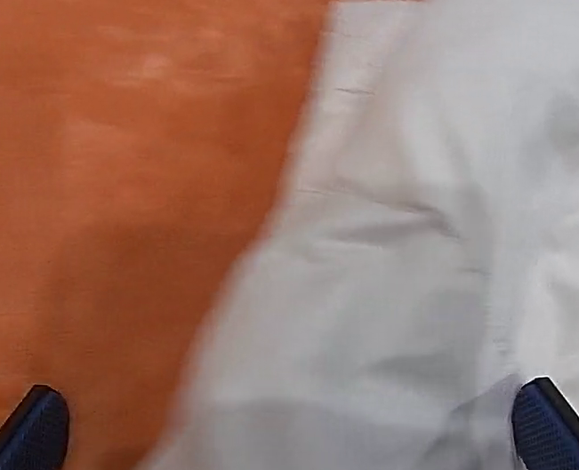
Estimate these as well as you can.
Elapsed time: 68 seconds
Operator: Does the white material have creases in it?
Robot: Yes, it does.
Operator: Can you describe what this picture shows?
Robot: A blurry close-up shows wrinkled white material lying beside an orange-brown surface, with two dark blue gripper fingertips at the bottom corners.
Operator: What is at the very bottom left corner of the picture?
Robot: A dark blue gripper fingertip
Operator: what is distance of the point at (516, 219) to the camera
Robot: 5.3 inches
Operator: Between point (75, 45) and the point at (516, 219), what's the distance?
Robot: 5.1 inches
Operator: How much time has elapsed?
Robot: 68 seconds have elapsed.
